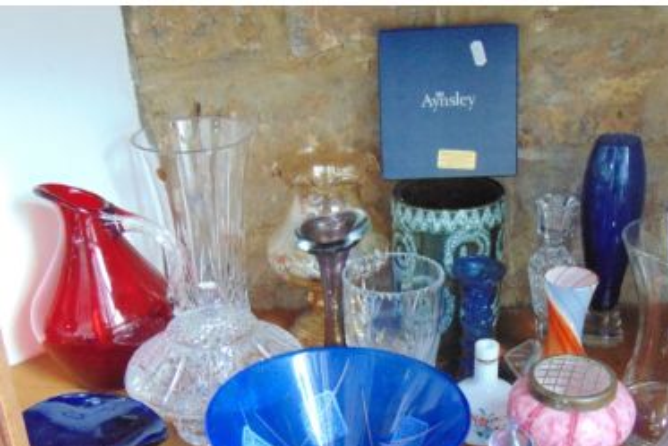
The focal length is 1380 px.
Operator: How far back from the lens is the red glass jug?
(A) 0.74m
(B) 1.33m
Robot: B
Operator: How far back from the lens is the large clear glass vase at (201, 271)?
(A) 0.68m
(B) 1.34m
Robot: B
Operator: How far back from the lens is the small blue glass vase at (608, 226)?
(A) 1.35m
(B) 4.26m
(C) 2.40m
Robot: A
